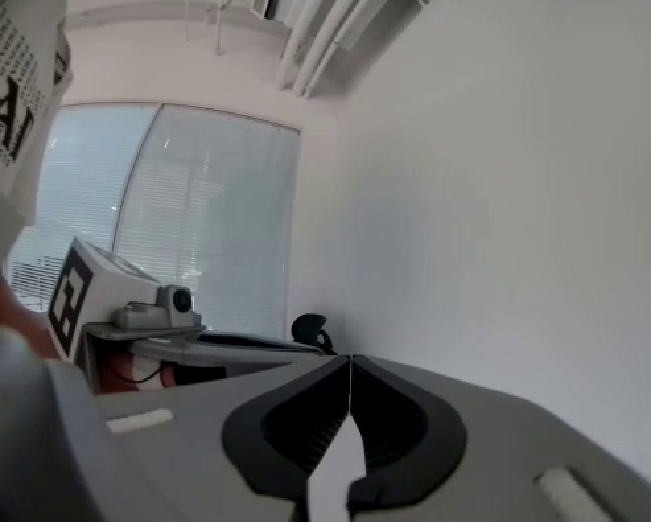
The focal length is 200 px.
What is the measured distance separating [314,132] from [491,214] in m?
1.391

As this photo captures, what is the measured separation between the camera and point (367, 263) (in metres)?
0.898

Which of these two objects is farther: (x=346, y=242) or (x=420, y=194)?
(x=346, y=242)

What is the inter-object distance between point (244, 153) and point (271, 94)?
1.954ft

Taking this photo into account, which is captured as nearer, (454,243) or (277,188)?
(454,243)

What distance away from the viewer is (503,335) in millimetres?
334

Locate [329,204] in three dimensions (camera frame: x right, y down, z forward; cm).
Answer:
(2.3, -39.3, 134.9)

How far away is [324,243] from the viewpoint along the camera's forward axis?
4.299ft

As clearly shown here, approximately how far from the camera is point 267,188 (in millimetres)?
1214

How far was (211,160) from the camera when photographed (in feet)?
3.610

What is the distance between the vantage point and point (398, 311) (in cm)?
68.7

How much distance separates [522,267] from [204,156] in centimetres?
156.8

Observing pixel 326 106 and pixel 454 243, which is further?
pixel 326 106

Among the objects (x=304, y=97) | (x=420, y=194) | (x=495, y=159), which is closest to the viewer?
(x=495, y=159)

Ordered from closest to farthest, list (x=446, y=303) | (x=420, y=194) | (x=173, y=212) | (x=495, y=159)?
(x=495, y=159) < (x=446, y=303) < (x=420, y=194) < (x=173, y=212)

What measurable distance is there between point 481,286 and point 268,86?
1.870 m

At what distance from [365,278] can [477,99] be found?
80.2 cm

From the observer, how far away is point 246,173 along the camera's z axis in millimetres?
1172

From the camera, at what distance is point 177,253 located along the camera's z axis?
1008mm

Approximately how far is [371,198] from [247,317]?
94.2cm

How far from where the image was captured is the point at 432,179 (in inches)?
22.01

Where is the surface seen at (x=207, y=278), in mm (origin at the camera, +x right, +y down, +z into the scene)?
(-665, 97, 1060)

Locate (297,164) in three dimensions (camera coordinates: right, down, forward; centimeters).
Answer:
(-20.0, -66.0, 129.3)
